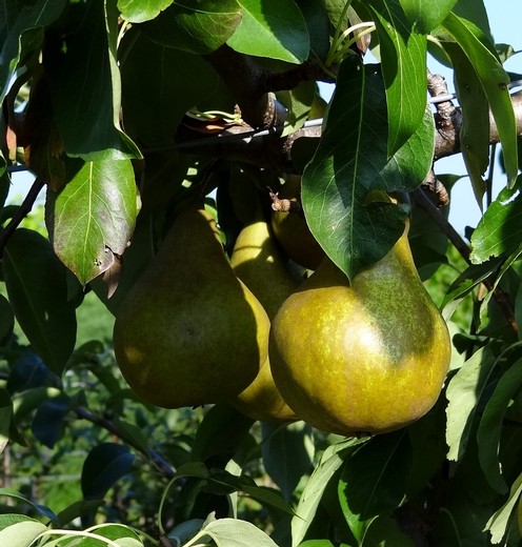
- Planning a pinch grasp: is the pear at pixel [360, 347] narrower than the 200 millimeters finger gap? Reply YES or NO.
- YES
- the large green leaf at pixel [360, 173], width
- 48 millimeters
- Camera-to-large green leaf at pixel [360, 173] range?
- 622 millimeters
- Estimate how far from the lens the pear at pixel [360, 347] is.
- 617 millimeters
